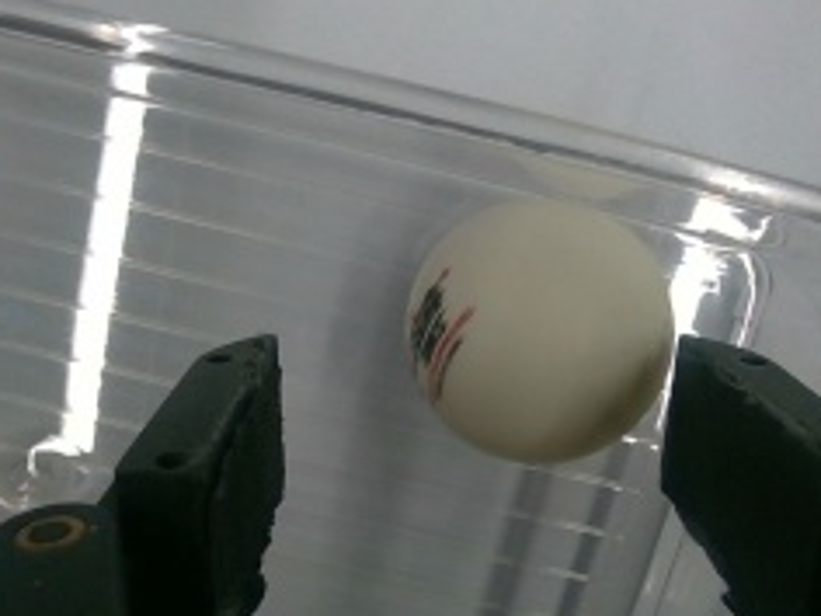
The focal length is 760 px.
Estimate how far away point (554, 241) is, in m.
0.109
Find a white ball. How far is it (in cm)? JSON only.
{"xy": [540, 335], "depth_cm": 10.6}
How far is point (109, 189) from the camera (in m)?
0.143
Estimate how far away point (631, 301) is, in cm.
10.6
